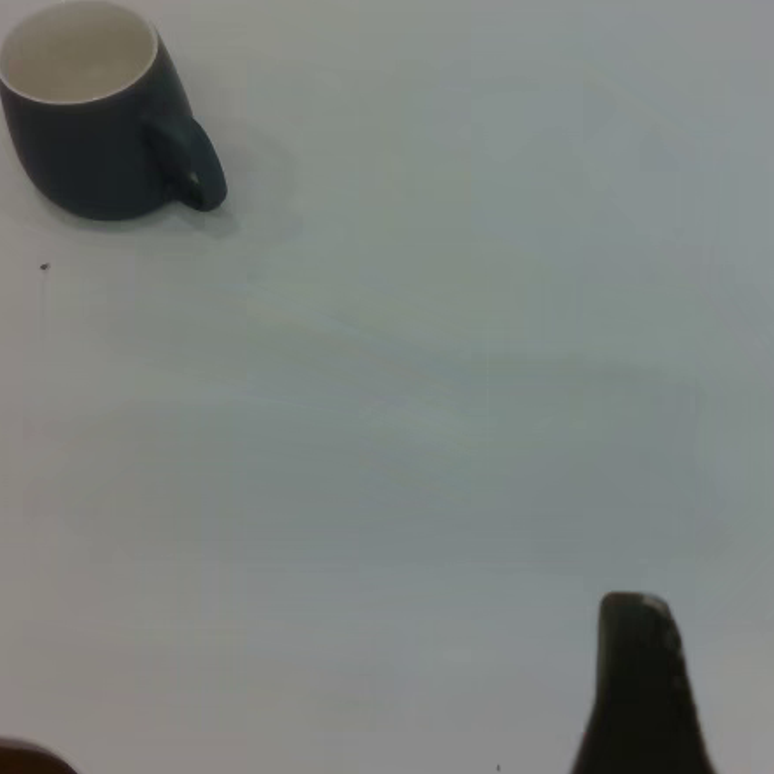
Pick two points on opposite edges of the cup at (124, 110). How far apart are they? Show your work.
Real size ≈ 9.4 cm
Edge pixels: (20, 160), (181, 84)
Size in pixels = √((181 - 20)² + (160 - 84)²) = 178 px
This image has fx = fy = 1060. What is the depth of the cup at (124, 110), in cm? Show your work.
Depth = focal length · real size / size in pixels = 1060 · 9.4 / 178 = 56.0 cm
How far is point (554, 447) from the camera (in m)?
0.533
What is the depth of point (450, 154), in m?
0.634
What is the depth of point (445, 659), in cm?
47.6
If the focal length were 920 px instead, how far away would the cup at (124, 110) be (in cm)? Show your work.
Depth = focal length · real size / size in pixels = 920 · 9.4 / 178 = 48.6 cm
